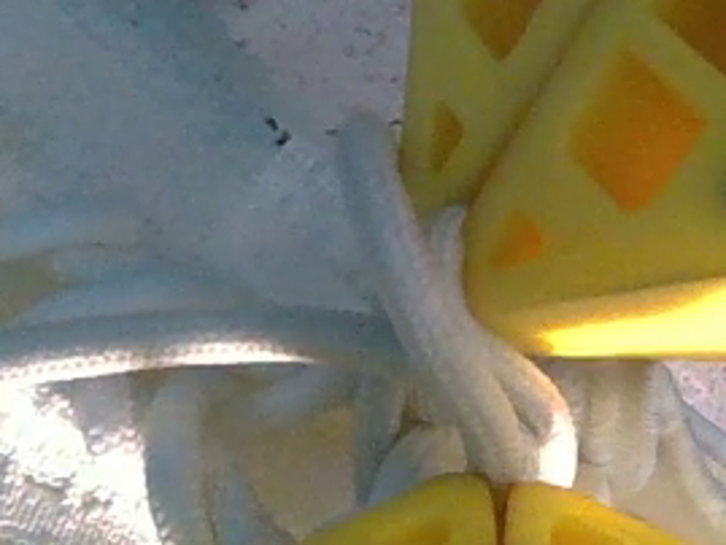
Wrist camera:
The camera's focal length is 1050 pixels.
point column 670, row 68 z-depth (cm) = 7.5
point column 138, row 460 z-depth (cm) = 11.6
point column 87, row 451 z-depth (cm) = 11.5
